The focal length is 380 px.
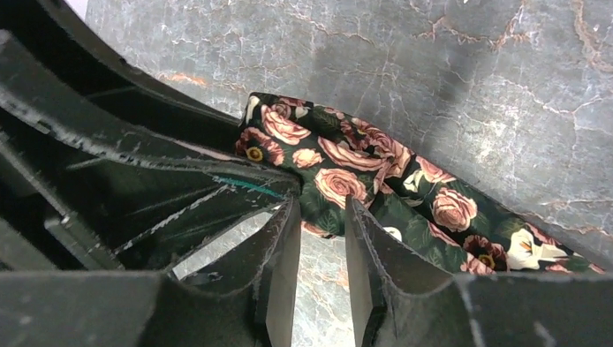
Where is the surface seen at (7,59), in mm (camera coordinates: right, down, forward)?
(-74, -28, 97)

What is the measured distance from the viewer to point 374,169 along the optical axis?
0.163 m

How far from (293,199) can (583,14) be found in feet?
0.406

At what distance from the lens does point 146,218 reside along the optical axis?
148mm

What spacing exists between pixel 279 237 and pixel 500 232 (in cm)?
9.5

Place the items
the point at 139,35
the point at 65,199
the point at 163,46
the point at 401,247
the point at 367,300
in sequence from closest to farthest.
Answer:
1. the point at 367,300
2. the point at 401,247
3. the point at 65,199
4. the point at 163,46
5. the point at 139,35

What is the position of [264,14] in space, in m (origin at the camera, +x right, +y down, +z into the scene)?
(-0.027, -0.104, 0.247)

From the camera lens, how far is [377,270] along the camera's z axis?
0.257 ft

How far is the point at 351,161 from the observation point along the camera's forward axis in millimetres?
161

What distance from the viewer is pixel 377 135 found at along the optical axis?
174 millimetres

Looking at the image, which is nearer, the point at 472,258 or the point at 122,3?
the point at 472,258

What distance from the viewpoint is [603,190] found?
12.8cm

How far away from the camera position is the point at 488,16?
151mm

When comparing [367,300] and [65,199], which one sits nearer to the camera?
[367,300]

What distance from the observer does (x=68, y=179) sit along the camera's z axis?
0.393 feet

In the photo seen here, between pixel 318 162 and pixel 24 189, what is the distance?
10.0cm

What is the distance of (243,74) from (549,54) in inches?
7.41

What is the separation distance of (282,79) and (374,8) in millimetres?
74

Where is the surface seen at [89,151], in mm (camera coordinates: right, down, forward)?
(-63, -7, 114)

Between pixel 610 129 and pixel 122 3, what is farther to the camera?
pixel 122 3

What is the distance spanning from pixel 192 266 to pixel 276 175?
19.6cm

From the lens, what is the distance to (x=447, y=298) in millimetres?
35

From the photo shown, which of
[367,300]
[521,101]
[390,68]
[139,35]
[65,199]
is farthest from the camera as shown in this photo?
[139,35]
